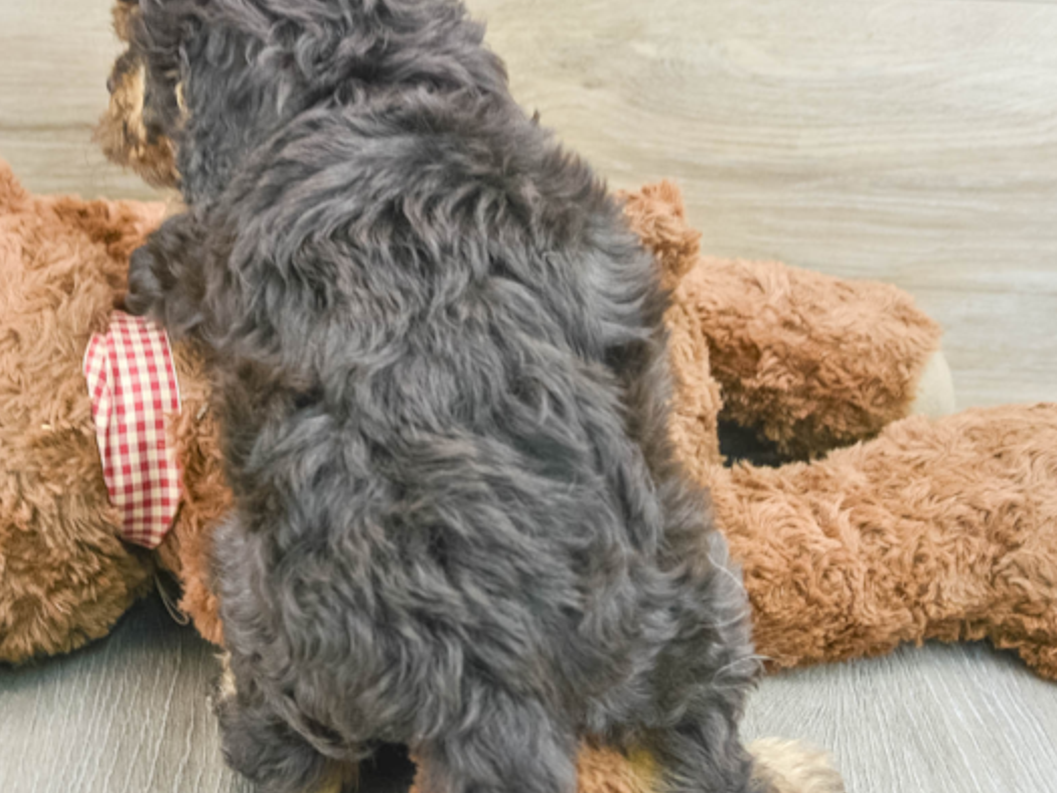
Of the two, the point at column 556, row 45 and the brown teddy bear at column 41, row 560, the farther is the point at column 556, row 45.
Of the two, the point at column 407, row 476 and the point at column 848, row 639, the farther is the point at column 848, row 639.
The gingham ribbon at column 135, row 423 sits 482 mm from the camera.
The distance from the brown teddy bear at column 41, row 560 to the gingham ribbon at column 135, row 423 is 57 mm.
